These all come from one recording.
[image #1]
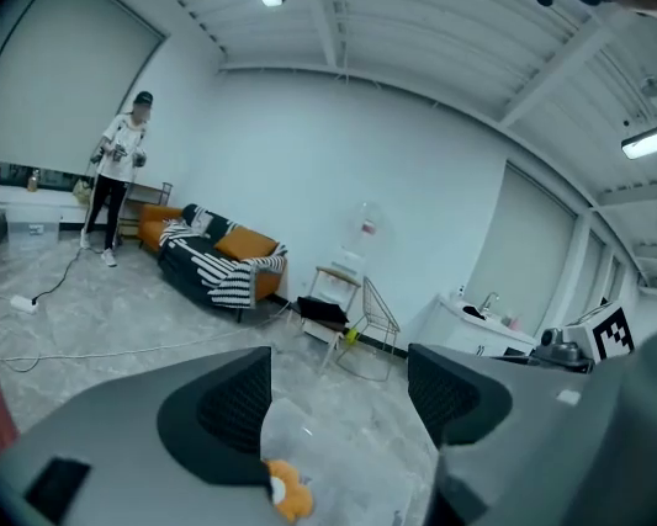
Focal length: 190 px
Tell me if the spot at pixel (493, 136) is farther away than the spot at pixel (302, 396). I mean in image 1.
Yes

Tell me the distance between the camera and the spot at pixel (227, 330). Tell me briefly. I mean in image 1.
1.35 m from the camera.

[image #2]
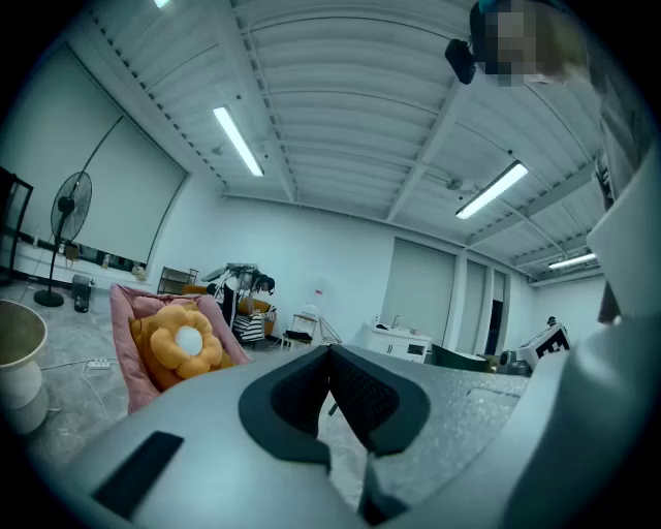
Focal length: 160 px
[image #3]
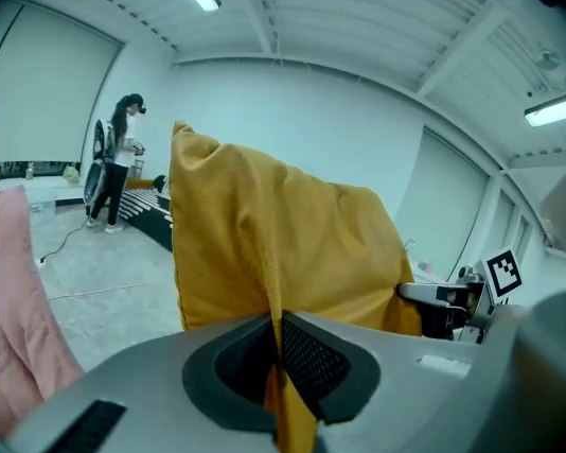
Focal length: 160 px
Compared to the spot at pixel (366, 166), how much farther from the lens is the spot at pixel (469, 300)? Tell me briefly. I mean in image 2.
The spot at pixel (469, 300) is 0.81 m farther back.

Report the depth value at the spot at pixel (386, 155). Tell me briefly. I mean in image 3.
Maybe 1.66 m.

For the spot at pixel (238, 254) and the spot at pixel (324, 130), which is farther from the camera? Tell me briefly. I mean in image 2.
Farther: the spot at pixel (238, 254)

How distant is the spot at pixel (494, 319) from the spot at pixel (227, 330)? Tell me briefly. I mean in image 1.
About 2.53 m, straight-line.

